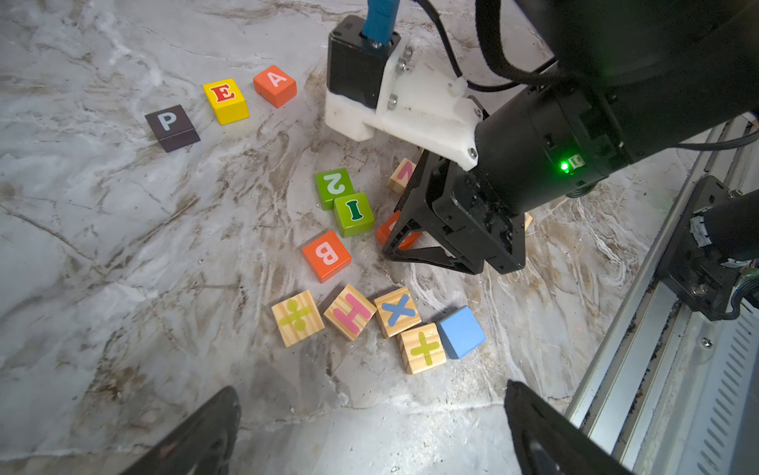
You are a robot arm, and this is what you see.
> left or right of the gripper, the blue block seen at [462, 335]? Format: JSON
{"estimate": "right"}
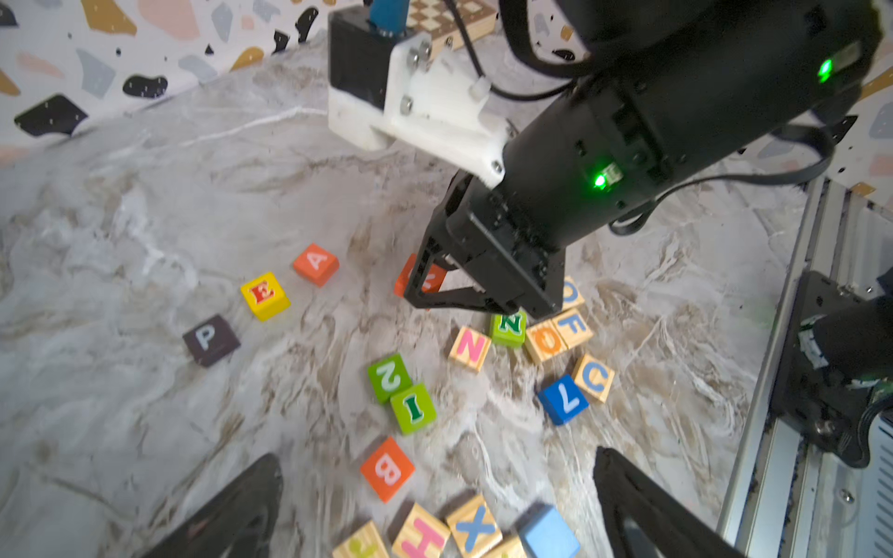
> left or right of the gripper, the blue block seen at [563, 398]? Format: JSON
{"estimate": "right"}
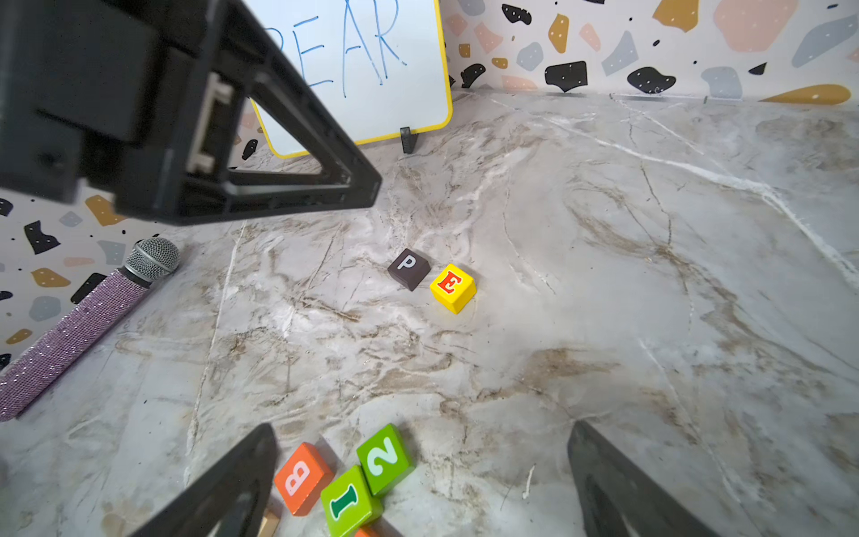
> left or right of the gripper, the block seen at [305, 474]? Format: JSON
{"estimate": "left"}
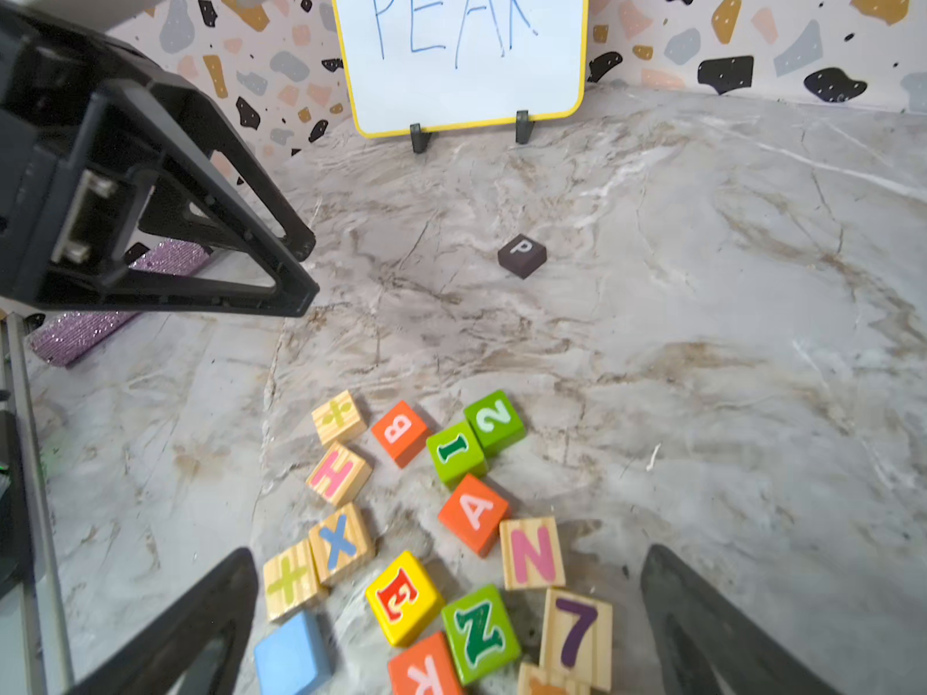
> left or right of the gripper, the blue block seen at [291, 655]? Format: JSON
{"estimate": "left"}
